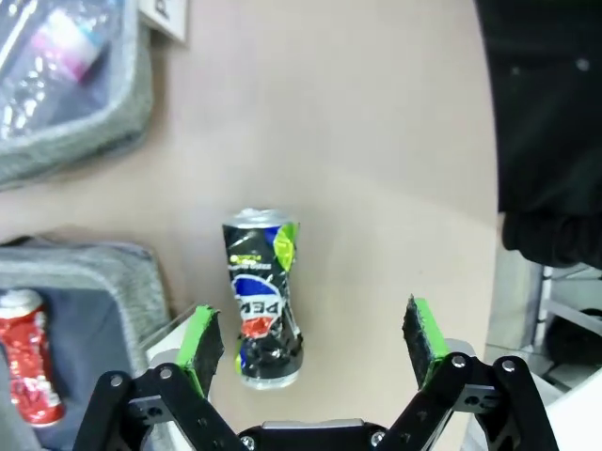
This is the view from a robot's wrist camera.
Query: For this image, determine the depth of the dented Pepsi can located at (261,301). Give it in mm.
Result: 239
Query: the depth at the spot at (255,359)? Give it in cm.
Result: 23.8
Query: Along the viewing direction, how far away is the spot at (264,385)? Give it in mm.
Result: 238
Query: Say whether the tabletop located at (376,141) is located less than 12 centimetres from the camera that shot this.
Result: No
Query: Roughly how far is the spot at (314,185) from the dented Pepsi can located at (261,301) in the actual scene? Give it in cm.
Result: 10.4
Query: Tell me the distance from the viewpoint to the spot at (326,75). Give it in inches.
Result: 10.5
